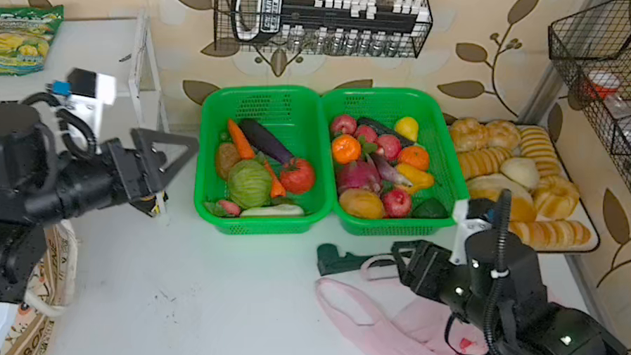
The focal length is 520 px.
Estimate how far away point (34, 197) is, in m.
0.481
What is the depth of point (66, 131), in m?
0.525
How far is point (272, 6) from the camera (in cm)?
83.7
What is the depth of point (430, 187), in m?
1.068
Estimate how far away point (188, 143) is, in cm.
55.5
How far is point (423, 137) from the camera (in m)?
1.158
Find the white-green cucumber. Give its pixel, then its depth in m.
(281, 210), 1.037 m
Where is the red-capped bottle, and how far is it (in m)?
(600, 85), 0.823 m
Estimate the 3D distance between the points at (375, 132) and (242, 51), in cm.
34.6
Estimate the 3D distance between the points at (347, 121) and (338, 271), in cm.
36.0
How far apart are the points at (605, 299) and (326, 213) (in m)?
0.572
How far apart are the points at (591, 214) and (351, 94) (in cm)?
54.2
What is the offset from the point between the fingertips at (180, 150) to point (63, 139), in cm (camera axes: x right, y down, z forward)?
-10.9, -0.7, -7.3
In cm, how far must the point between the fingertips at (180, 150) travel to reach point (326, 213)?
42.9
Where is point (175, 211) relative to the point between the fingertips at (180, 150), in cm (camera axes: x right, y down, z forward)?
-6.7, 9.8, 45.4
